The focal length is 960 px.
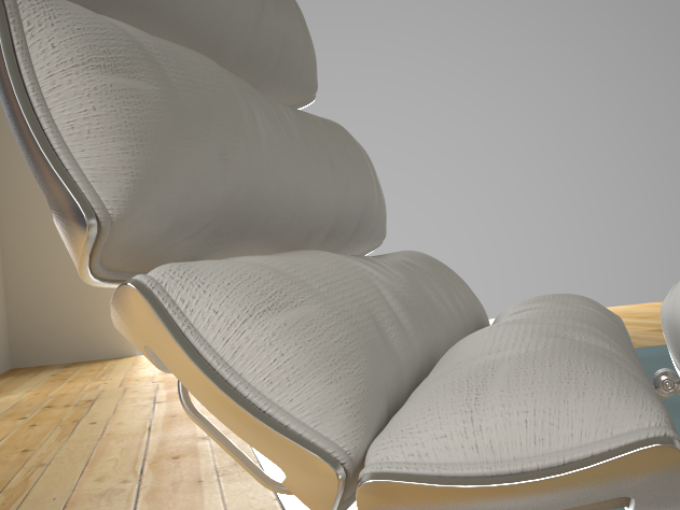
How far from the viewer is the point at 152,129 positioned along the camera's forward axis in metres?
0.42

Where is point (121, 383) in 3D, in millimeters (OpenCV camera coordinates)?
(-943, 555, 4115)

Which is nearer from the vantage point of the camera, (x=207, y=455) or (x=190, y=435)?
(x=207, y=455)

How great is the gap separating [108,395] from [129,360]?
1.82 m

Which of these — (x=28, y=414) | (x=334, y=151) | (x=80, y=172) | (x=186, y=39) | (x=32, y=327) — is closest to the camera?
(x=80, y=172)

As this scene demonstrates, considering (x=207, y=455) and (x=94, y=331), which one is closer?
(x=207, y=455)

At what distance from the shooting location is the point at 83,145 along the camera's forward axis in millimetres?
404

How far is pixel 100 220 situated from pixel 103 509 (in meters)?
1.43

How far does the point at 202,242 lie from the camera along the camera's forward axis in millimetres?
510

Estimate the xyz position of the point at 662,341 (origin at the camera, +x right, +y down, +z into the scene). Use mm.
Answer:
(1277, 344, 3783)

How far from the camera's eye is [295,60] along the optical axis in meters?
0.84

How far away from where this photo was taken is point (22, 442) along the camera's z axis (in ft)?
8.61

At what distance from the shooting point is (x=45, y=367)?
219 inches

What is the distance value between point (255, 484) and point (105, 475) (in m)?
0.42

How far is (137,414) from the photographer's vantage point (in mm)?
3001

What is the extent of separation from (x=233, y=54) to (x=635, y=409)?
1.56 ft

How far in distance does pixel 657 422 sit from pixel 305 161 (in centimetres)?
34

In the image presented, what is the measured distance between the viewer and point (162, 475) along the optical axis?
1.98 m

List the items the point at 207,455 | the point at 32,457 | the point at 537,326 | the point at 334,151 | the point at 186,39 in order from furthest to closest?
the point at 32,457
the point at 207,455
the point at 334,151
the point at 186,39
the point at 537,326

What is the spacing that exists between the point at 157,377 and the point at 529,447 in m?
4.03

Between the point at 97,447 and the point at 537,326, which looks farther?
the point at 97,447

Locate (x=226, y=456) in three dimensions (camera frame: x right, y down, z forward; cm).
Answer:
(-25, 45, 212)

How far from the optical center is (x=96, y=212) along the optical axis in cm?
40
